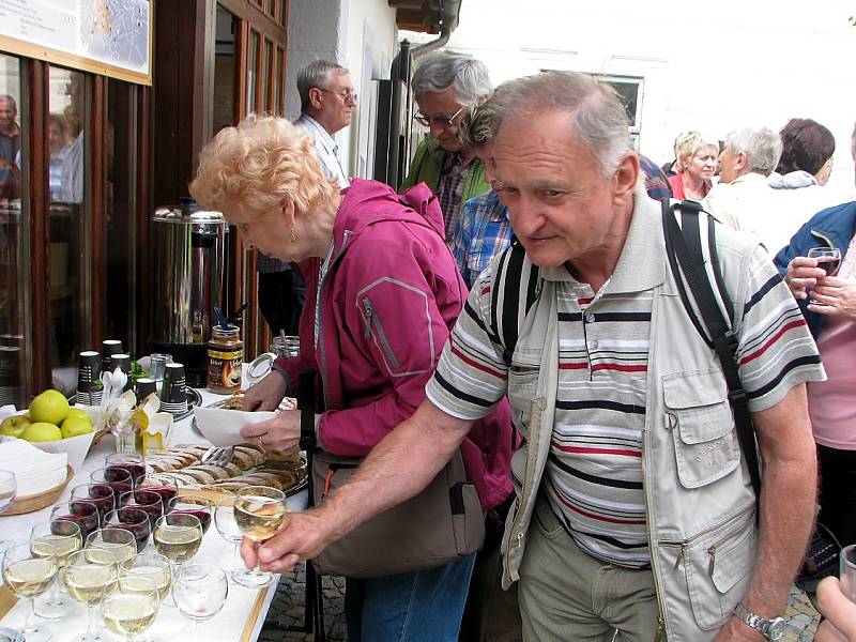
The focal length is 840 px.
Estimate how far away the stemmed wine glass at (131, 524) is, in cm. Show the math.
Endpoints: (111, 512), (149, 540)
Actual size ≈ 9.4 cm
Size in the image = √((149 − 111)² + (540 − 512)²) = 47 px
Depth = focal length × actual size / size in the image = 840 × 9.4 / 47 = 168.0 cm
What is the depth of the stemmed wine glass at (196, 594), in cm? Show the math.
Endpoints: (198, 562), (198, 626)
Actual size ≈ 11.3 cm
Size in the image = 626 − 562 = 64 px
Depth = focal length × actual size / size in the image = 840 × 11.3 / 64 = 148.3 cm
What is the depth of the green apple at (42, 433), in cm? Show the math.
Endpoints: (22, 435), (62, 434)
Actual size ≈ 10.0 cm
Size in the image = √((62 − 22)² + (435 − 434)²) = 40 px
Depth = focal length × actual size / size in the image = 840 × 10.0 / 40 = 210.0 cm
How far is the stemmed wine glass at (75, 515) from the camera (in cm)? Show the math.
Endpoints: (59, 504), (98, 529)
Actual size ≈ 9.3 cm
Size in the image = √((98 − 59)² + (529 − 504)²) = 46 px
Depth = focal length × actual size / size in the image = 840 × 9.3 / 46 = 169.8 cm
